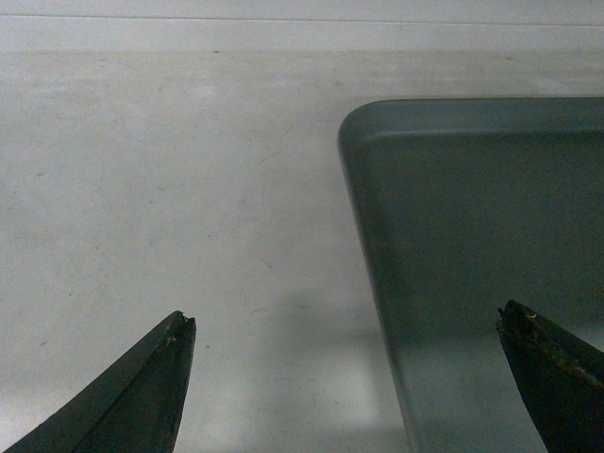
- how far ahead of the gripper tips is the tray along its axis
Answer in centimeters.
- 9.8 cm.
- How far left or right of the fingertips is the tray in centimeters?
- 7.6 cm right.
